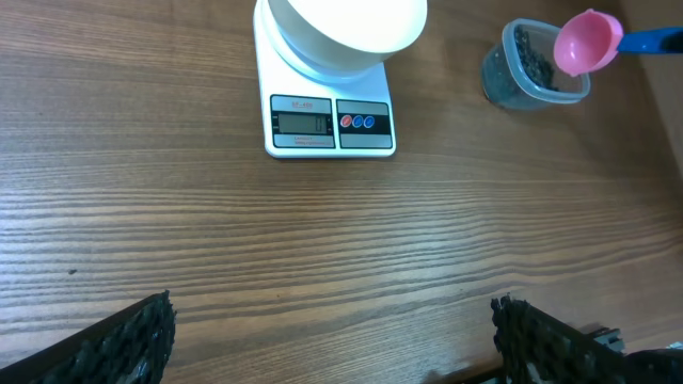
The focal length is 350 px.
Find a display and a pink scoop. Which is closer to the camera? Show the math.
Display: at (297, 123), depth ≈ 35.5 cm
Pink scoop: at (591, 33), depth ≈ 43.1 cm
Comparison: 35.5 < 43.1
Answer: display
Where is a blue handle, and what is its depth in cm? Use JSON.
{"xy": [657, 42], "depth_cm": 37.0}
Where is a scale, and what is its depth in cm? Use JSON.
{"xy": [326, 106], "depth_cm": 37.0}
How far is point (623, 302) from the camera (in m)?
0.54
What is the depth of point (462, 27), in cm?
53.7
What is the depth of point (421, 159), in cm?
43.6
